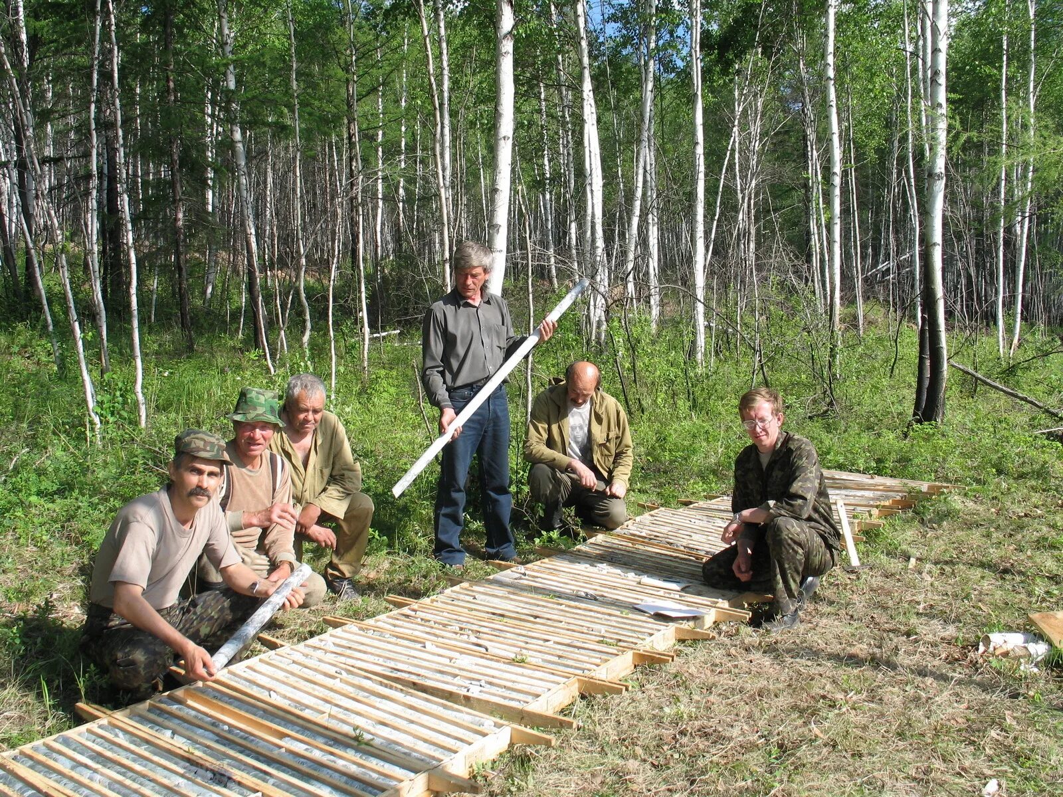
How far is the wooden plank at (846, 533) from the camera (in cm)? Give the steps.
Opposite edges: (838, 498), (856, 567)
Real size: about 40.9 cm
Size in the image = sqrt((856 - 838)^2 + (567 - 498)^2) = 71 px
Focal length: about 840 px
Depth = focal length * real size / size in the image = 840 * 40.9 / 71 = 483.9 cm
